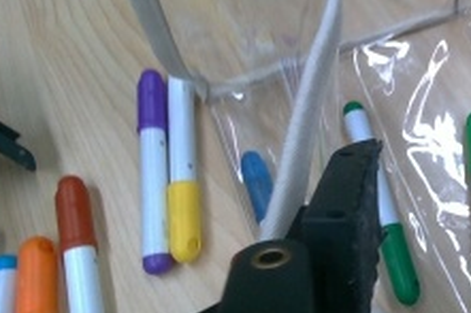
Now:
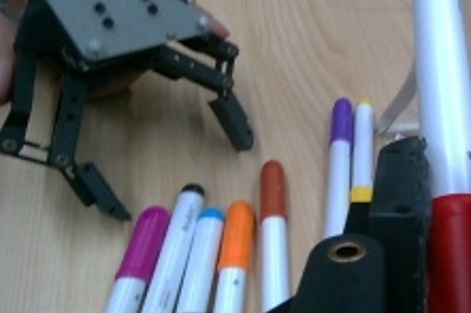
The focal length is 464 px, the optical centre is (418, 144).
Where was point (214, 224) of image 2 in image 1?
[4, 276]
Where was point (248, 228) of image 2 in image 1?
[47, 269]
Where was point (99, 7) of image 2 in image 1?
out of view
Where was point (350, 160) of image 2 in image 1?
[166, 149]
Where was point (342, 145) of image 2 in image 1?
[151, 133]
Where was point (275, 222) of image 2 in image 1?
[79, 254]
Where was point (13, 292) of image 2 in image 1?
out of view
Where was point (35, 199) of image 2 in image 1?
out of view
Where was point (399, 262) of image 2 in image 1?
on the gripper
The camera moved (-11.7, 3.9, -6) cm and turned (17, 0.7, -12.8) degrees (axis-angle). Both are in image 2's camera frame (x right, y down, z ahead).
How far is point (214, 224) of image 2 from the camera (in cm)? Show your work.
In image 1: (4, 276)
Lens distortion: small
Without the rotation = (4, 276) rotated by (-17, -0.7, 12.8) degrees = (-90, 330)
Parallax in x = -90 − 214 = -304 px
Pixels from centre = -90 − 418 = -508 px
Depth = (focal length × move right − pixels from centre × move ahead) ÷ parallax = (464 × (-11.7) − (-508) × (-6)) ÷ (-304) = (-5428.8 − 3048) ÷ (-304) = -8476.8 ÷ (-304) = 27.9 cm
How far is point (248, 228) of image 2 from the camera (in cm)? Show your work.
In image 1: (47, 269)
Lens distortion: small
Without the rotation = (47, 269) rotated by (-17, -0.7, 12.8) degrees = (-40, 333)
Parallax in x = -40 − 248 = -288 px
Pixels from centre = -40 − 418 = -458 px
Depth = (focal length × move right − pixels from centre × move ahead) ÷ parallax = (464 × (-11.7) − (-458) × (-6)) ÷ (-288) = (-5428.8 − 2748) ÷ (-288) = -8176.8 ÷ (-288) = 28.4 cm
